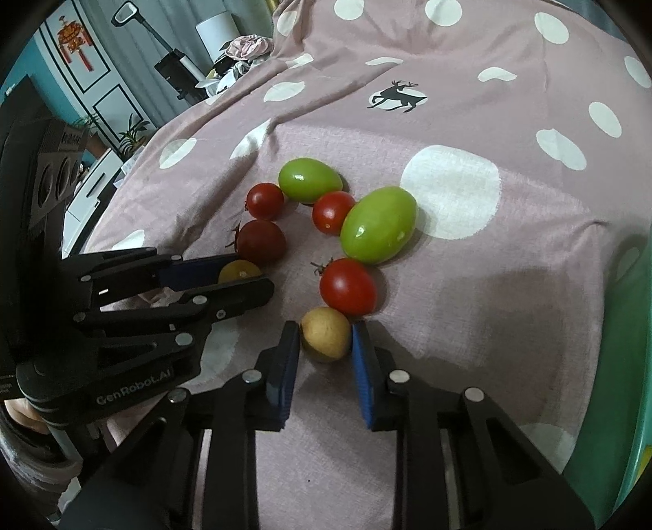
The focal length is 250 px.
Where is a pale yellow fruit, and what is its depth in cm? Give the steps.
Location: (326, 340)
Opposite edges: (323, 306), (329, 362)
Size in pixels = sqrt((329 - 323)**2 + (362 - 306)**2) = 56 px
Actual size ~ 2.6 cm
Depth = focal length * actual size / size in pixels = 250 * 2.6 / 56 = 11.6 cm
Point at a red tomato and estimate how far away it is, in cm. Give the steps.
Location: (347, 287)
Opposite edges: (319, 287), (377, 287)
Size in pixels = 377 - 319 = 58 px
Actual size ~ 2.9 cm
Depth = focal length * actual size / size in pixels = 250 * 2.9 / 58 = 12.5 cm
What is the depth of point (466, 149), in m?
0.17
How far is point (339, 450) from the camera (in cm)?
9.7
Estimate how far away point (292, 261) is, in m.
0.16
